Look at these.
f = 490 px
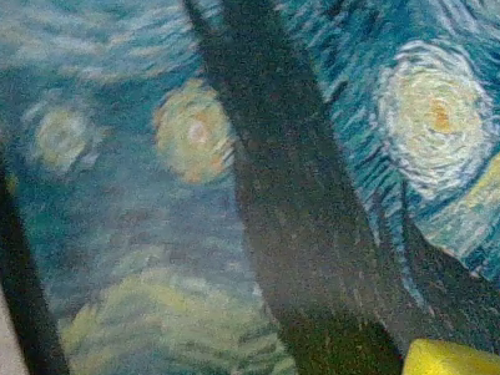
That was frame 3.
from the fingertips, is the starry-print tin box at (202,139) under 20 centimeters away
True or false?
True

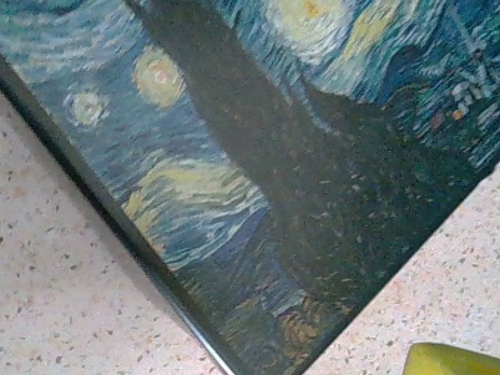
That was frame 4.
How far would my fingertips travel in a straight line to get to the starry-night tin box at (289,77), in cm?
~8.9 centimeters

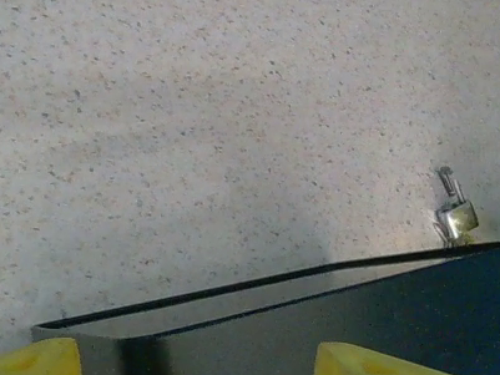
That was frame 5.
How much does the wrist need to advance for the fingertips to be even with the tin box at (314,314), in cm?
~7.0 centimeters

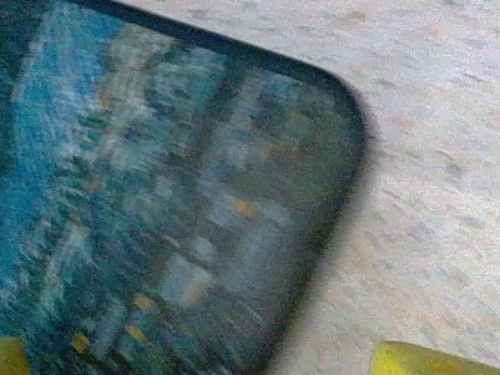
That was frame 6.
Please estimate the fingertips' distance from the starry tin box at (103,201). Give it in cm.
~3.7 centimeters

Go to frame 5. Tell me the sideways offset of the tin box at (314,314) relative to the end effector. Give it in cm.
Right: 4.3 centimeters

